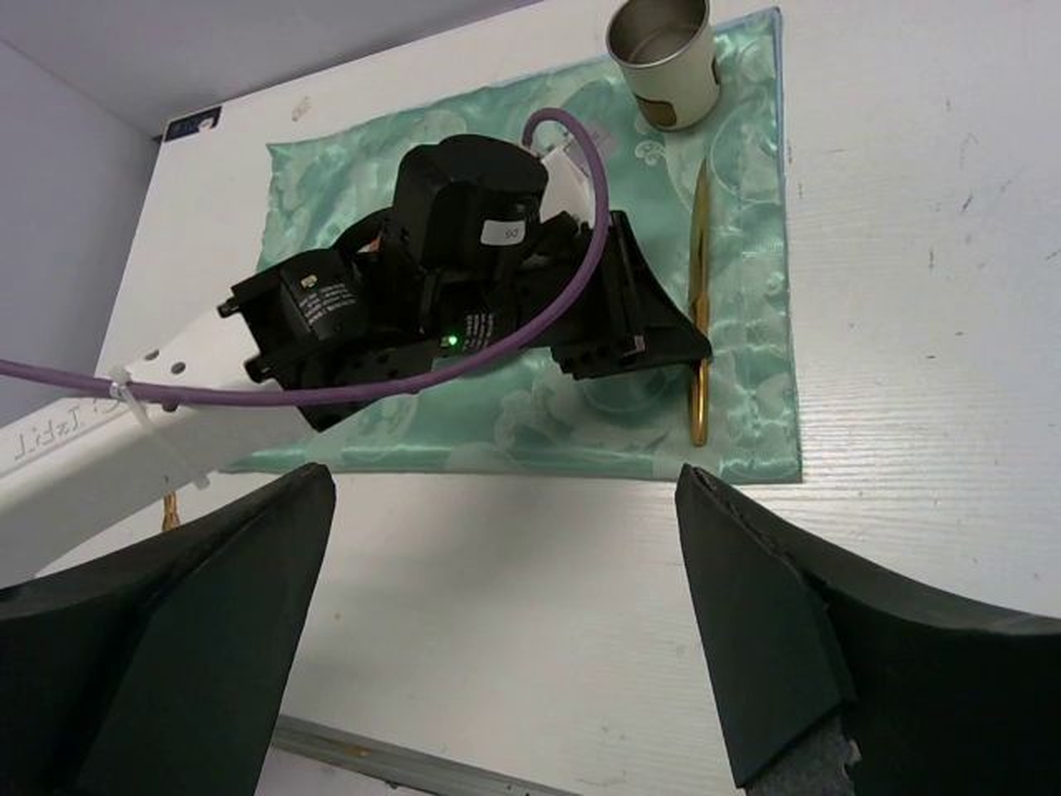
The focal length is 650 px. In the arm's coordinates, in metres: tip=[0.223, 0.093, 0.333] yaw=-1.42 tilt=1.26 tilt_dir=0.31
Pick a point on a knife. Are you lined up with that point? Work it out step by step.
Knife: at (698, 249)
Going straight down, the gripper lands at: (737, 581)
Gap right in the image: about -0.005 m
Gap up in the image: about 0.242 m
Image right, in the arm's axes = (cos(yaw), sin(yaw)) = (cos(-1.42), sin(-1.42)) = (0.150, -0.989)
Image up, in the arm's axes = (-sin(yaw), cos(yaw)) = (0.989, 0.150)
Move = gap right * image right + gap up * image up = -0.005 * (0.150, -0.989) + 0.242 * (0.989, 0.150) = (0.239, 0.041) m
Target = tip + move = (0.223, 0.093) + (0.239, 0.041) = (0.462, 0.134) m
Distance to move = sqrt(0.239^2 + 0.041^2) = 0.242 m
Lined up (within 0.02 m)? 0.242 >= 0.02, so no
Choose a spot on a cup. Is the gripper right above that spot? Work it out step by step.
Cup: at (662, 60)
Going straight down, the gripper lands at: (737, 581)
Gap right in the image: about -0.006 m
Gap up in the image: about 0.361 m
Image right, in the arm's axes = (cos(yaw), sin(yaw)) = (cos(-1.42), sin(-1.42)) = (0.150, -0.989)
Image up, in the arm's axes = (-sin(yaw), cos(yaw)) = (0.989, 0.150)
Move = gap right * image right + gap up * image up = -0.006 * (0.150, -0.989) + 0.361 * (0.989, 0.150) = (0.356, 0.060) m
Target = tip + move = (0.223, 0.093) + (0.356, 0.060) = (0.579, 0.153) m
Distance to move = sqrt(0.356^2 + 0.060^2) = 0.361 m
Lined up (within 0.02 m)? 0.361 >= 0.02, so no
